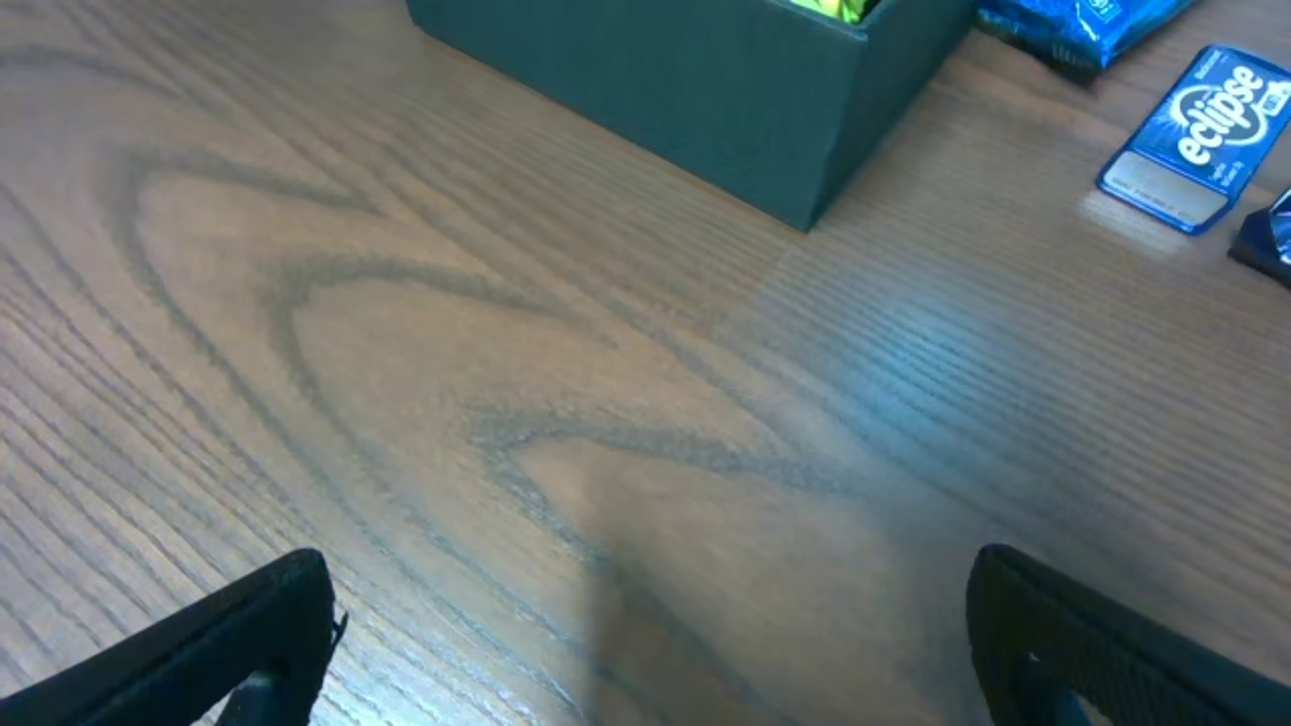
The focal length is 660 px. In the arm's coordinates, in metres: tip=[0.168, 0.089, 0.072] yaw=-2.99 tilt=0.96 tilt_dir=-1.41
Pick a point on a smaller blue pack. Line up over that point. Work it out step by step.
Smaller blue pack: pixel (1181, 170)
Where the gripper would land: (643, 663)
Offset right in the picture ≈ 0.184 m
Offset up in the picture ≈ 0.154 m
Picture right, in the arm's axes = (cos(yaw), sin(yaw)) = (cos(-2.99), sin(-2.99)) = (-0.989, -0.151)
Picture up, in the arm's axes = (-sin(yaw), cos(yaw)) = (0.151, -0.989)
Move = offset right × picture right + offset up × picture up = 0.184 × (-0.989, -0.151) + 0.154 × (0.151, -0.989) = (-0.159, -0.180) m
Goal = tip + move = (0.168, 0.089) + (-0.159, -0.180) = (0.009, -0.091) m
Length of the move = √((-0.159)² + (-0.180)²) = 0.240 m
Lined up already (within 0.02 m)? 0.240 ≥ 0.02, so no
